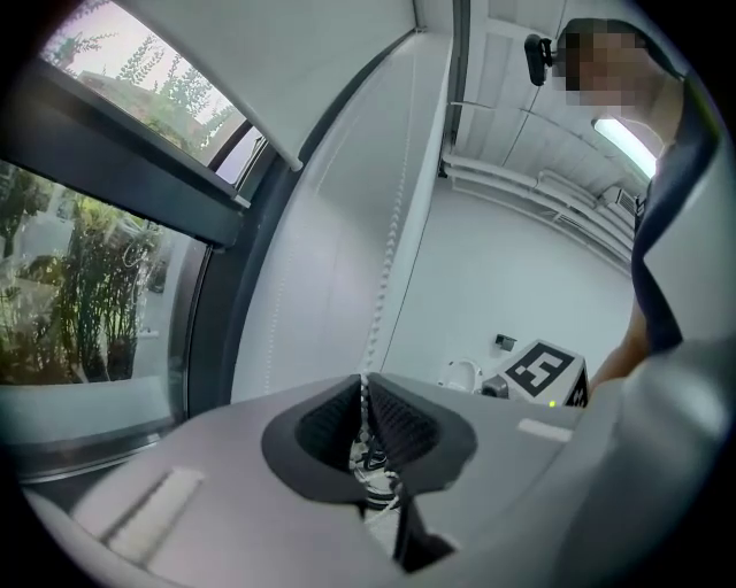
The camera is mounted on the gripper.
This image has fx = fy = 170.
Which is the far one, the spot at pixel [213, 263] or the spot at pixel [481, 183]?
The spot at pixel [481, 183] is more distant.
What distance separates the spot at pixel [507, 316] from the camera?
Close to 1.43 meters.
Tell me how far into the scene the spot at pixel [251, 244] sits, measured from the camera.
0.26 meters from the camera.
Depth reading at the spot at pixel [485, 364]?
It's roughly 1.41 meters from the lens.
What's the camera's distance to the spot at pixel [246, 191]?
0.24 meters from the camera.
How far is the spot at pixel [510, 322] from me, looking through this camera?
I'd estimate 1.42 meters.
